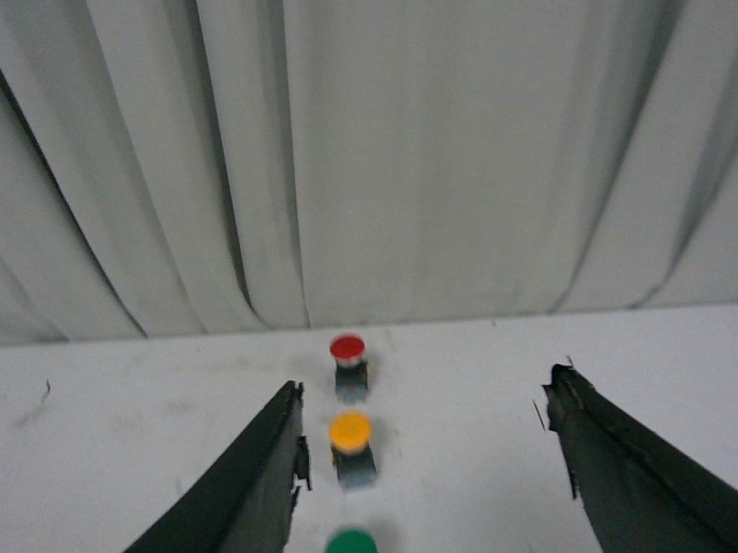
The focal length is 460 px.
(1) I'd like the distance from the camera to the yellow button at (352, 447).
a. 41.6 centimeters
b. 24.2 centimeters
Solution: a. 41.6 centimeters
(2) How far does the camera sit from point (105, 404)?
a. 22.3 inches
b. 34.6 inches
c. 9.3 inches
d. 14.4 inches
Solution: a. 22.3 inches
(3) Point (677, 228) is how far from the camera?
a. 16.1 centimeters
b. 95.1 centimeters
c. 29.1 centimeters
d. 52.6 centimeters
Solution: d. 52.6 centimeters
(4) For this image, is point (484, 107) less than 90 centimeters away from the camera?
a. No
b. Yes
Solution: b. Yes
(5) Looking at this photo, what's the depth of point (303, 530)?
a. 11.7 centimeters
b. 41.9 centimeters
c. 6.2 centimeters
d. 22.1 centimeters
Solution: b. 41.9 centimeters
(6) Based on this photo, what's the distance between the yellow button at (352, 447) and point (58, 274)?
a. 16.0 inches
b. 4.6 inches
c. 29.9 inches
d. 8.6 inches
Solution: a. 16.0 inches
